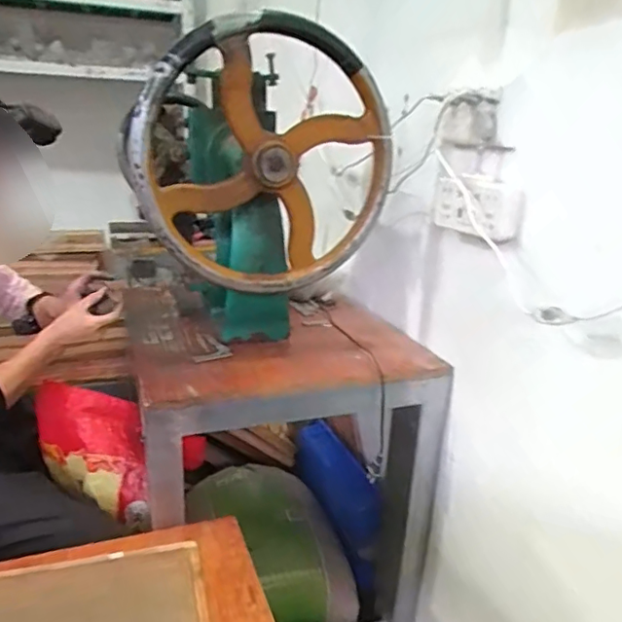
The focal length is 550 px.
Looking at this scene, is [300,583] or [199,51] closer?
[199,51]

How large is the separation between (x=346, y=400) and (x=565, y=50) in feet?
1.850

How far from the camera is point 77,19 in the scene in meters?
2.483

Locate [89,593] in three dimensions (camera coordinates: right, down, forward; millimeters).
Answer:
(-269, 342, 652)

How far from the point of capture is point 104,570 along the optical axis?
2.230ft

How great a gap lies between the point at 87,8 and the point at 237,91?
2.041 m

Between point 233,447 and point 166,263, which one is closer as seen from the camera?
point 233,447

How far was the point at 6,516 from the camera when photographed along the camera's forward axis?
82.4 centimetres

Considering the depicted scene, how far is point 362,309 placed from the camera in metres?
1.195

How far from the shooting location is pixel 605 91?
0.631m

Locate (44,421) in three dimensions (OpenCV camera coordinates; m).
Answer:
(-0.471, 0.196, 0.961)

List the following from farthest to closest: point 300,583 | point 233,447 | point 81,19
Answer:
point 81,19 → point 233,447 → point 300,583

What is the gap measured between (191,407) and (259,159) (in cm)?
37.2

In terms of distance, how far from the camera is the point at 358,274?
4.041ft

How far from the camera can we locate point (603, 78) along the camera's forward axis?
0.633 meters

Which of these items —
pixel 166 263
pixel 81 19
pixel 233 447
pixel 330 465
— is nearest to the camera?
pixel 330 465

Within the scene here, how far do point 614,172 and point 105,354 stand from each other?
3.855 feet

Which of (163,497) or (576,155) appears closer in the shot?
(576,155)

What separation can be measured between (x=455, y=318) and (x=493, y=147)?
0.957ft

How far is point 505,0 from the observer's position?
78.1cm

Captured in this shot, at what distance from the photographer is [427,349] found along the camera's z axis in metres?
0.981

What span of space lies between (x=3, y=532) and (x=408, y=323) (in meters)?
0.780

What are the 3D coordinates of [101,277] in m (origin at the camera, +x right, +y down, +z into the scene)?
(-0.368, -0.058, 0.968)
